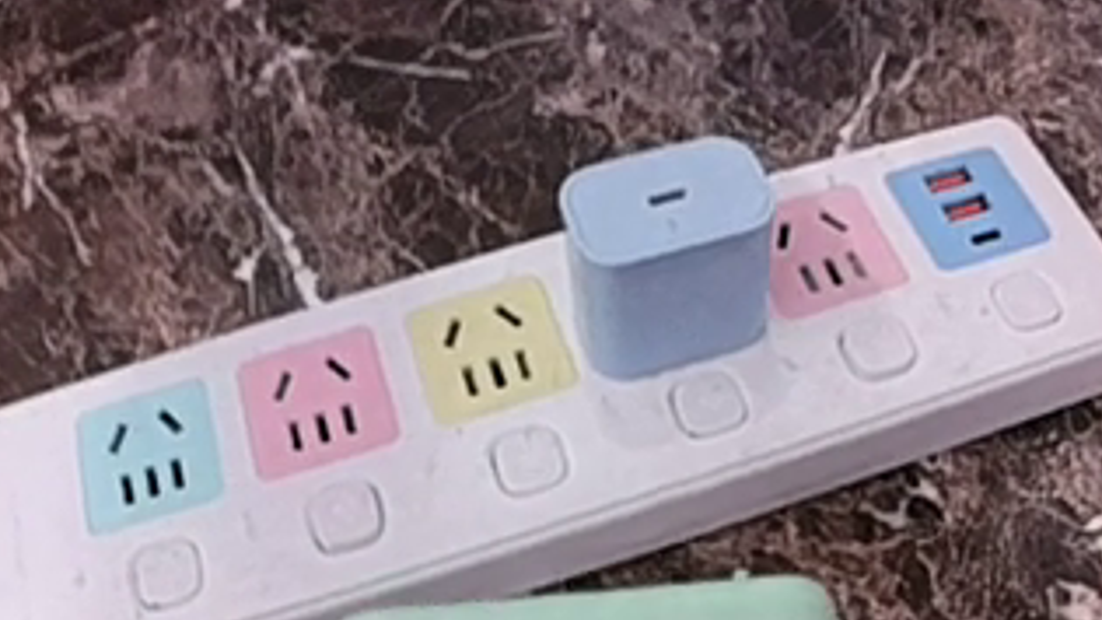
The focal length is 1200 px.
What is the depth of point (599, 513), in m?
0.255
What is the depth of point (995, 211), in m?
0.294
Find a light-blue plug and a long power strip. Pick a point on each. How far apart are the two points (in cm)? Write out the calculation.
Light-blue plug: at (669, 225), depth ≈ 24.0 cm
Long power strip: at (155, 527), depth ≈ 25.3 cm
Difference across the image ≈ 13.0 cm
Depth difference = 25.3 - 24.0 = 1.3 cm
Straight-line distance = √(difference across the image² + depth difference²) = √(13.0² + 1.3²) = 13.1 cm
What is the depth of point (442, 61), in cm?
37.0
